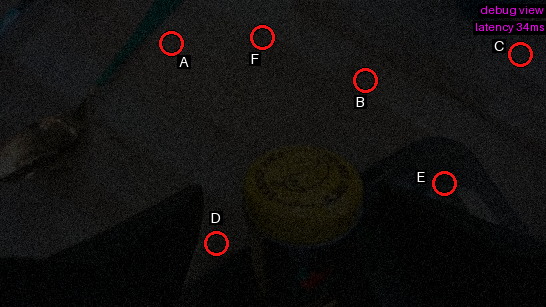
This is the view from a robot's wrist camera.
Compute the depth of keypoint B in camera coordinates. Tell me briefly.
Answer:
Maybe 9.0 inches.
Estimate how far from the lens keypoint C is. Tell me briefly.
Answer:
9.1 inches, roughly.
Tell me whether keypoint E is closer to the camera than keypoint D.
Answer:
yes
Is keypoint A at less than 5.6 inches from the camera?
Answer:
no
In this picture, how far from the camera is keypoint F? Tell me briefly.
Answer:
It's about 9.1 inches away.
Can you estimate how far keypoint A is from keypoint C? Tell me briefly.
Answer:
11.5 inches or so.
